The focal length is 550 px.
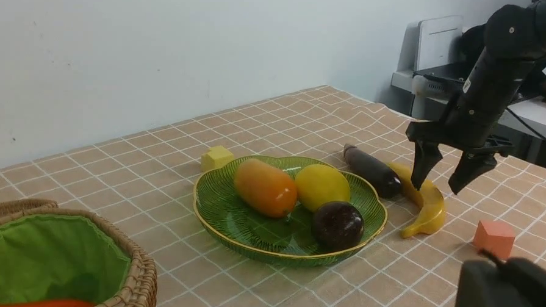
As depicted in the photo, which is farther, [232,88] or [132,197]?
[232,88]

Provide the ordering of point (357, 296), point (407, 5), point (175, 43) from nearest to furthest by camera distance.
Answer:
point (357, 296) → point (175, 43) → point (407, 5)

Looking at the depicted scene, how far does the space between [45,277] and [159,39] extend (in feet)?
1.590

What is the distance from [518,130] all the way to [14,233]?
1.130 meters

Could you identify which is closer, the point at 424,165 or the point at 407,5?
the point at 424,165

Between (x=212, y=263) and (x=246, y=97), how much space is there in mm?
521

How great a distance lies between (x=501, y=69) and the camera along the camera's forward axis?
1.935 feet

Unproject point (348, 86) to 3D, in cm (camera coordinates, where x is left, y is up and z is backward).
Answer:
(-18.3, 16.1, -132.8)

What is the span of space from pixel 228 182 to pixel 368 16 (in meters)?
0.676

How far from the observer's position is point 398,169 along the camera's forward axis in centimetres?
81.1

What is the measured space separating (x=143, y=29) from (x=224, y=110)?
0.831 feet

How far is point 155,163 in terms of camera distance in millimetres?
855

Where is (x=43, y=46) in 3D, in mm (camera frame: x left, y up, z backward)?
(311, 145, -758)

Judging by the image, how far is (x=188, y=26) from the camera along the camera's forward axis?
0.917 m

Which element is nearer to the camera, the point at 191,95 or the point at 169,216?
the point at 169,216

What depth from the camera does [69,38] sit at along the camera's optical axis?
780 millimetres

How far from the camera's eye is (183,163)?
863 millimetres

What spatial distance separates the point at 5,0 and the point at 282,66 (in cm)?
56.0

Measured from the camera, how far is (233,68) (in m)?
1.035

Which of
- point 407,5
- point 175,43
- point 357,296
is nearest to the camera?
point 357,296

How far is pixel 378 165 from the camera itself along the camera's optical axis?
32.02 inches

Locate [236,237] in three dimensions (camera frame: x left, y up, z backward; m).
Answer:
(0.045, -0.104, -0.683)

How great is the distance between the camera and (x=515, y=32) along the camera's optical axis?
564 millimetres
